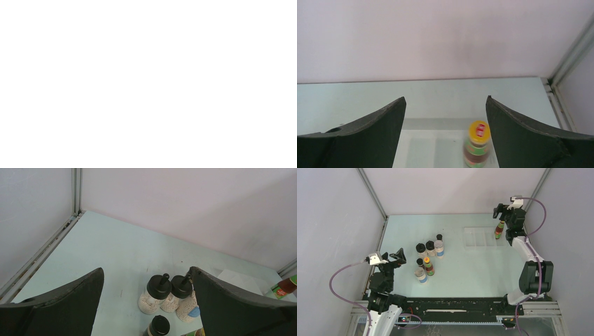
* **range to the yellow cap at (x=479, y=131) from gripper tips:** 9.7 cm
